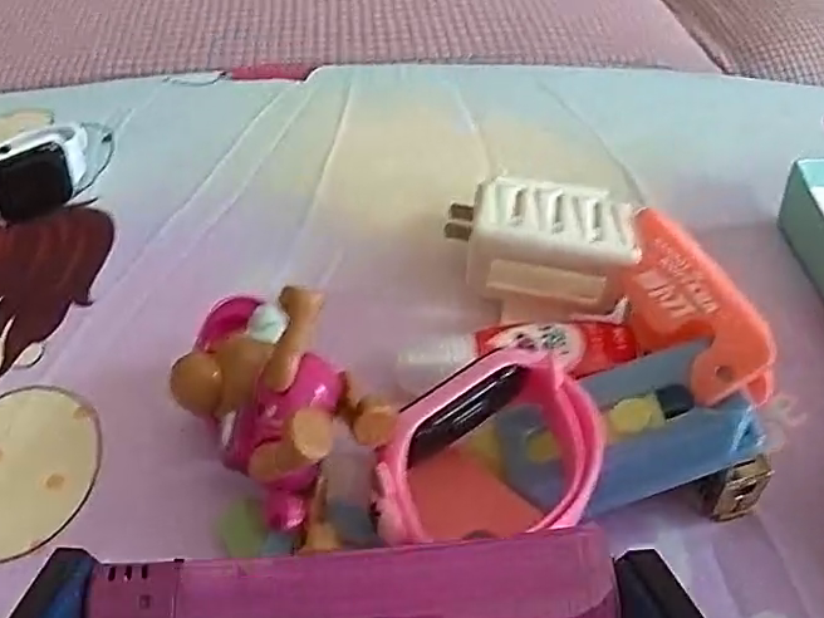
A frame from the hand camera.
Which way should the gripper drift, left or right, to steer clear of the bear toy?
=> right
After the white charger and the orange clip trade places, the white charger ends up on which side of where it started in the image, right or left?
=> right
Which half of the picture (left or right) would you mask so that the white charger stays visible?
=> left
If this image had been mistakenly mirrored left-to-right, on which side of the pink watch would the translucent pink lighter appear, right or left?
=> right
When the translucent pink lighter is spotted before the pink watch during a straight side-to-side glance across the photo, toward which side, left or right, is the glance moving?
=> right
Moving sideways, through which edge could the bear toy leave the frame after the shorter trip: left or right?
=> left
